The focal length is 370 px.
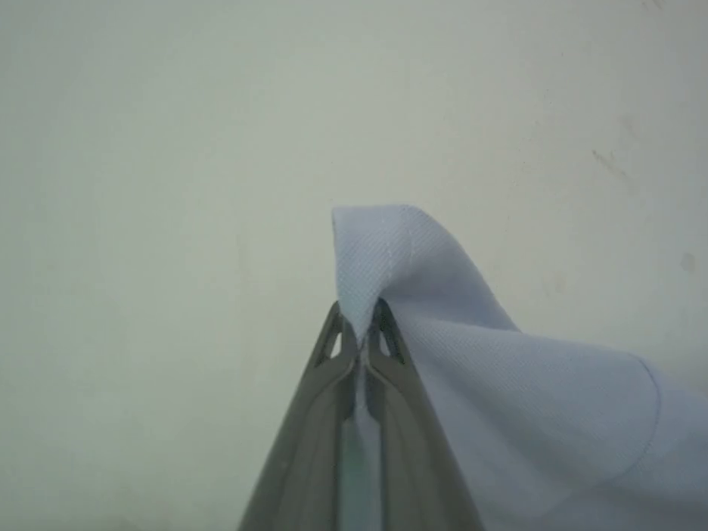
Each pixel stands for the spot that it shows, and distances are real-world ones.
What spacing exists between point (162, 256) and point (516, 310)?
31.7 centimetres

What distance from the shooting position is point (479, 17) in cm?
28.8

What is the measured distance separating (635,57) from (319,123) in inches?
9.95

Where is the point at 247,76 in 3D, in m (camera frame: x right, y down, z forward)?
(-0.090, -0.160, 0.312)

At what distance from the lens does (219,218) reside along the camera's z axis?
34.5 cm

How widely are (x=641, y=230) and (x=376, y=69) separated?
10.22 inches

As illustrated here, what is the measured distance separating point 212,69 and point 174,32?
4.0 centimetres

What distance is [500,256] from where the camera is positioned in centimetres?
27.5

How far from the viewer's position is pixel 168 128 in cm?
32.1

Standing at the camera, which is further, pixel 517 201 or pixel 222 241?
pixel 222 241

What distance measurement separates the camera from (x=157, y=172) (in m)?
0.331

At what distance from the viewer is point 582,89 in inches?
10.10

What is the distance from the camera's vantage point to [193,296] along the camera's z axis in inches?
14.60

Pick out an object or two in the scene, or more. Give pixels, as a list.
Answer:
- garment (533, 401)

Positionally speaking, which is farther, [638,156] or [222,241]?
[222,241]

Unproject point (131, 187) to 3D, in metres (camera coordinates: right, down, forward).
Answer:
(-0.197, -0.069, 0.333)

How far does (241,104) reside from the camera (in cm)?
31.8
